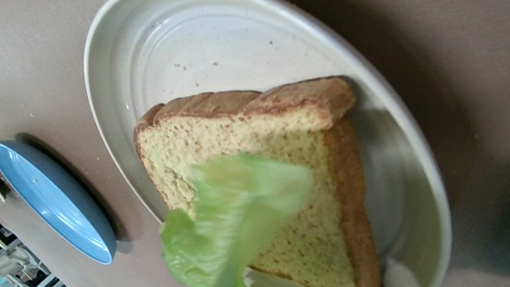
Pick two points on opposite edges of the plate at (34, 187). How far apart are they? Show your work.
Physical size ≈ 17.3 cm
Edge pixels: (1, 141), (114, 254)
Apparent size = √((114 − 1)² + (254 − 141)²) = 160 px
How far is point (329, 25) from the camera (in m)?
0.12
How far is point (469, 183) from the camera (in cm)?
13.1
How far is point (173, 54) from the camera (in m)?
0.16
